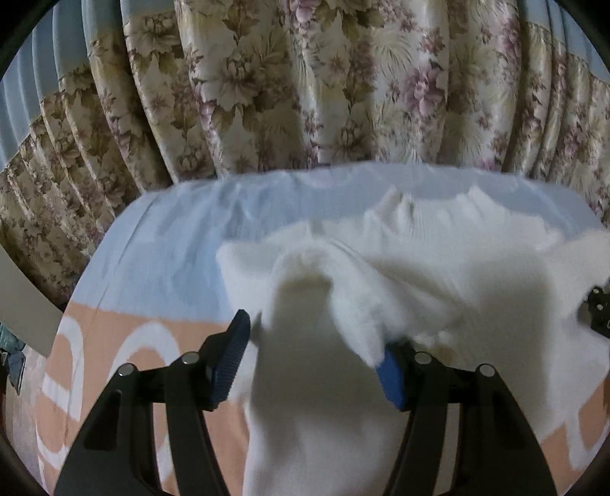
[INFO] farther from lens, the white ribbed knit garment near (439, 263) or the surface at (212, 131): The surface at (212, 131).
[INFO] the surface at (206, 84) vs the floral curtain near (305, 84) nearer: The surface at (206, 84).
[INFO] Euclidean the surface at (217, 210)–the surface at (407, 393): 27.8 cm.
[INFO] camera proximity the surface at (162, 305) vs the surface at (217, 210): The surface at (162, 305).
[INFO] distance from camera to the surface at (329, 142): 48.4 cm.
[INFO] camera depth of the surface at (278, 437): 9.9 cm.
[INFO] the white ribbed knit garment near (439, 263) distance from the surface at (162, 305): 26.9 cm.
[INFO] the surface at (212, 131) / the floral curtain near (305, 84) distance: 21.2 cm.
